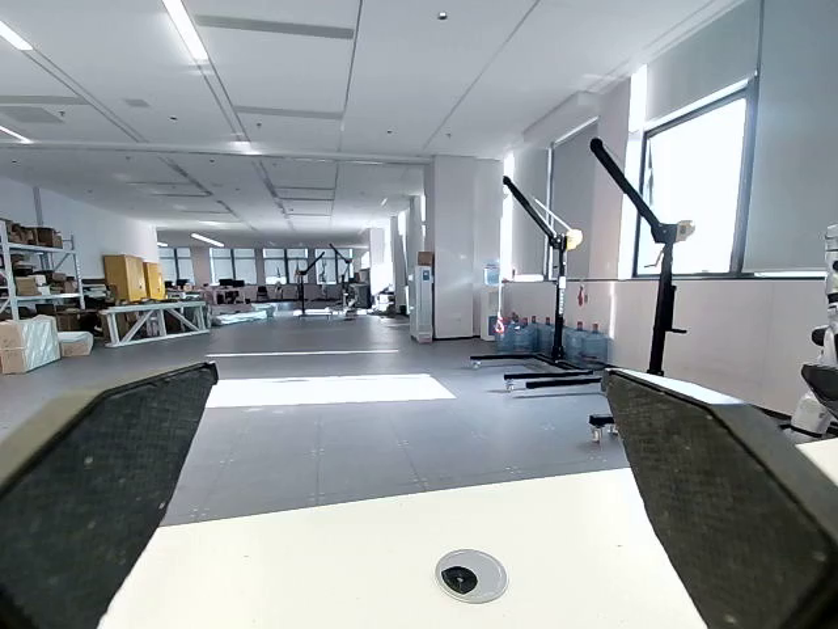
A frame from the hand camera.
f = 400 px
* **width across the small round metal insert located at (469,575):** 5.7cm
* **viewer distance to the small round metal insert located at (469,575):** 32.4cm
